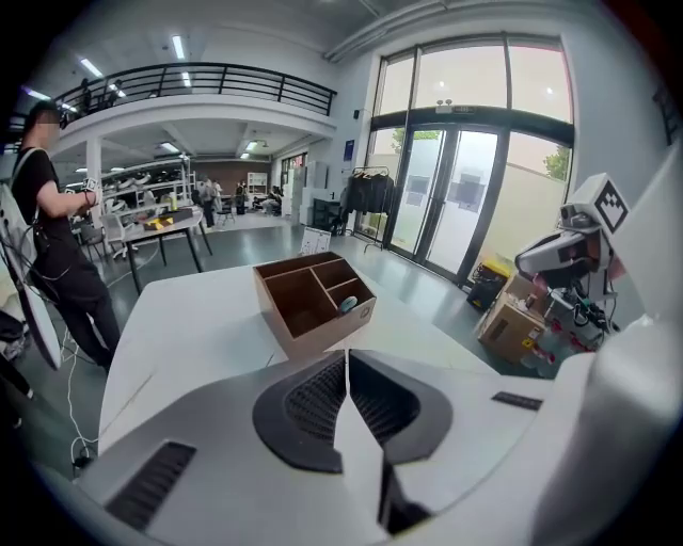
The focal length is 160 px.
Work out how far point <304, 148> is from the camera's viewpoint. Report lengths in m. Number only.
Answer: 4.45
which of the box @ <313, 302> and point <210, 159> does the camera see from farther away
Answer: point <210, 159>
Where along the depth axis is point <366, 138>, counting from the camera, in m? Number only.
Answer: 2.86
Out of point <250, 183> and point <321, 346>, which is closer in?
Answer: point <321, 346>
